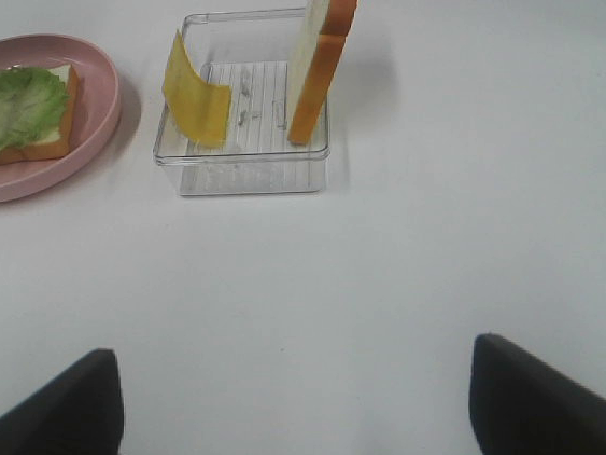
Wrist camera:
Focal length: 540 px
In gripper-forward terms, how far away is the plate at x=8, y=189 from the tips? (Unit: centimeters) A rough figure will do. The forward offset of the plate at x=8, y=189 from the gripper's fingertips along the gripper's axis is 32 cm.
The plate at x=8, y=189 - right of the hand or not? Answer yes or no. no
